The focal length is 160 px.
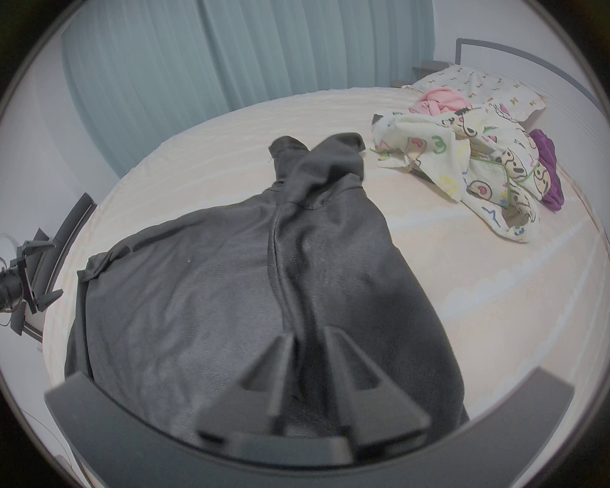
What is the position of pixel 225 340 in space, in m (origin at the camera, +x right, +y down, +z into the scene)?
(-0.048, 0.059, 0.087)

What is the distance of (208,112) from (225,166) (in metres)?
1.321

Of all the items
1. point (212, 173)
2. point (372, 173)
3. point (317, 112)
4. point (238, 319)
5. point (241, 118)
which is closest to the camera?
point (238, 319)

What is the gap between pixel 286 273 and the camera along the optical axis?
0.100m

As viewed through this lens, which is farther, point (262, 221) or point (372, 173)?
point (372, 173)

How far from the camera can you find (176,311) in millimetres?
101

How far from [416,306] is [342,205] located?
0.086 metres

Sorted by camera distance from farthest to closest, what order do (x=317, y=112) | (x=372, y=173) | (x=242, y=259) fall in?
(x=317, y=112)
(x=372, y=173)
(x=242, y=259)

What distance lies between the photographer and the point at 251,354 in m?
0.081

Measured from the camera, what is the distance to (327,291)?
0.312ft

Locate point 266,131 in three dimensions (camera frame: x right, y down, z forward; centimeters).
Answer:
(-8.8, -26.1, 33.1)

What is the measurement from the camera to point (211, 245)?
141 millimetres

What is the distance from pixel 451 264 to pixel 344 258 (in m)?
0.087

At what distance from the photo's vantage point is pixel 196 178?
0.252 m

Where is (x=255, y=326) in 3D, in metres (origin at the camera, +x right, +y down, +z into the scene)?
(-0.029, 0.049, 0.091)

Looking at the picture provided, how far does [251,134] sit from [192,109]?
1.273 metres

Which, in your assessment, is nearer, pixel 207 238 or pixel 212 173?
pixel 207 238

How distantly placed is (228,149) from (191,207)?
189 millimetres

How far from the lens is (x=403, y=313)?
0.079 m

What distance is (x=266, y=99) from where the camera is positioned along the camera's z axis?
96.9 cm

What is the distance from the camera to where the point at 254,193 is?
18.6cm

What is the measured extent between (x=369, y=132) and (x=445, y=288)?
0.909ft
